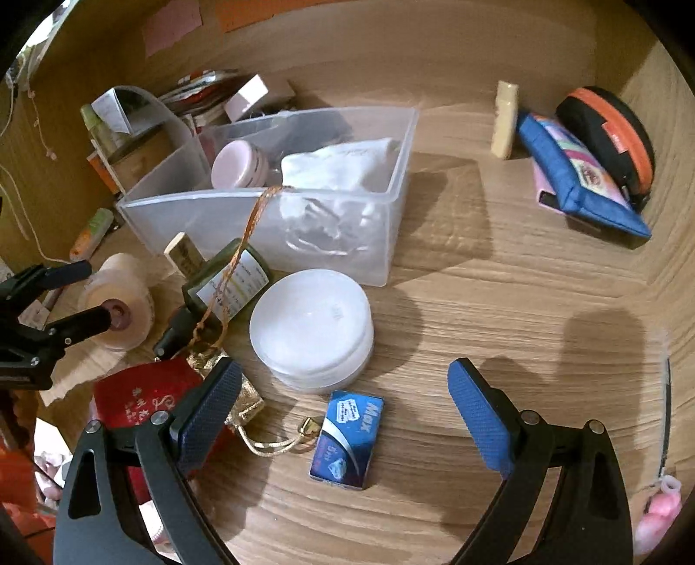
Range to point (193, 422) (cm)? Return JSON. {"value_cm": 6.4}
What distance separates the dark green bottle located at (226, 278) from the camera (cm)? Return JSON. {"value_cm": 13.6}
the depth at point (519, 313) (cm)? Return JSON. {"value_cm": 14.6}
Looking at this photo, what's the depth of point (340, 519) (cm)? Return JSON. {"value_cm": 9.4}
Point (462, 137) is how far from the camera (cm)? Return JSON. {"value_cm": 30.4}
